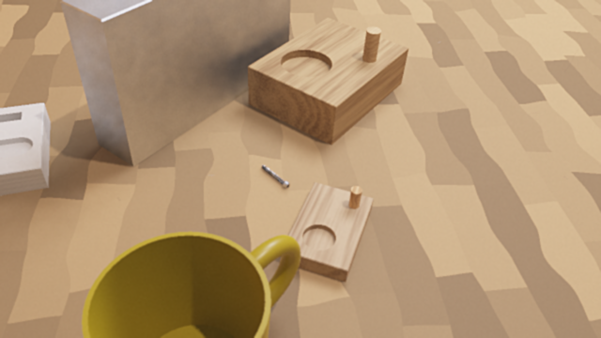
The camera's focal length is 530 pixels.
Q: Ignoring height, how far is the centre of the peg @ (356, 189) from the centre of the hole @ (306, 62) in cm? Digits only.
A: 13
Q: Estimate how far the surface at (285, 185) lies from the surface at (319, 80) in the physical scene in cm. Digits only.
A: 9
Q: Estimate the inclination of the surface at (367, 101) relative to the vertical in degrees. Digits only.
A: 0
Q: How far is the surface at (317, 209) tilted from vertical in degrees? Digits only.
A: 90
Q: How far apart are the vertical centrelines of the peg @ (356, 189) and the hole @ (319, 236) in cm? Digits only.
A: 4
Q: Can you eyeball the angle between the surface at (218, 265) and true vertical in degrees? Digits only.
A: 3
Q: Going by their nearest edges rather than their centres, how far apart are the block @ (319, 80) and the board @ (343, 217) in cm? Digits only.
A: 5
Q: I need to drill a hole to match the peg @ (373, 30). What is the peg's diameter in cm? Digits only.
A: 1
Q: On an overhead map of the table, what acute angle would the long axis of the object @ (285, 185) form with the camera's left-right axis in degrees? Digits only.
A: 46
